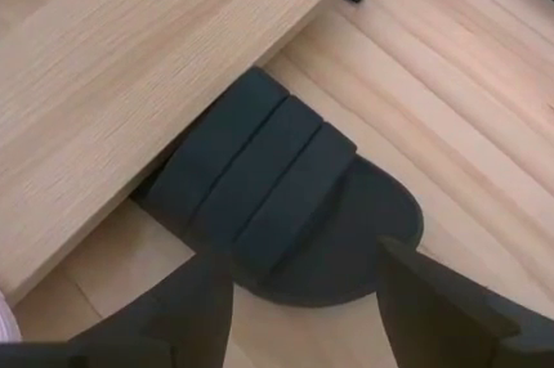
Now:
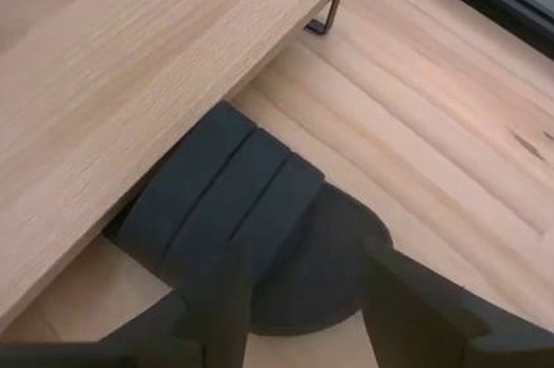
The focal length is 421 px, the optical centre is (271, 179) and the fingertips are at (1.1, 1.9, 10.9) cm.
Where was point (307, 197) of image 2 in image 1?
[338, 168]
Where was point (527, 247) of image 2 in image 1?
out of view
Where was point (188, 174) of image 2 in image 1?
[219, 139]
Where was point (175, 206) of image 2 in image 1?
[205, 171]
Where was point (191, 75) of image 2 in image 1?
[222, 39]
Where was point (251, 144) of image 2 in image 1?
[283, 112]
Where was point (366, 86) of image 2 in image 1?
[401, 57]
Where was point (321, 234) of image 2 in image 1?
[350, 207]
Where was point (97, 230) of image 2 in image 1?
[123, 196]
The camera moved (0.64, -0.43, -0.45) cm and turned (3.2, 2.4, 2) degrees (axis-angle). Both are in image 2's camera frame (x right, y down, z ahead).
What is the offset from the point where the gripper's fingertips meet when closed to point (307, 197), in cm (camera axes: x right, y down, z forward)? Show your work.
Same point in image 1: (338, 168)
Lens distortion: small
Corrected for the turn = (338, 168) rotated by (-3.2, -2.4, -2) degrees = (320, 190)
Shift in x = 320 - 307 = 13 px
Pixels from centre = 320 - 271 = 49 px
Depth = (focal length * move right - pixels from centre * move ahead) / shift = (421 * 0.64 - 49 * (-0.45)) / 13 = (269.44 - (-22.05)) / 13 = 291.49 / 13 = 22.4 cm
Right of the camera = (x - centre x) * depth / focal length = (307 - 271) * 22.4 / 421 = 1.9 cm
Down from the camera = (y - centre y) * depth / focal length = (197 - 179) * 22.4 / 421 = 1.0 cm
From the fingertips = (right, down, depth) - fingertips = (1.9, 1.0, 22.4) - (1.1, 1.9, 10.9) = (0.8, -0.9, 11.5) cm
Between the fingers? no
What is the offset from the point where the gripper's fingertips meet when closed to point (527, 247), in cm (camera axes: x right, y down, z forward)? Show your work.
Same point in image 1: out of view, so can't triangulate
Estimated depth ≈ 26.7 cm
Right of the camera ≈ 16.5 cm
Down from the camera ≈ 4.4 cm
From the fingertips = (right, down, depth) - fingertips = (16.5, 4.4, 26.7) - (1.1, 1.9, 10.9) = (15.4, 2.5, 15.8) cm
Between the fingers? no
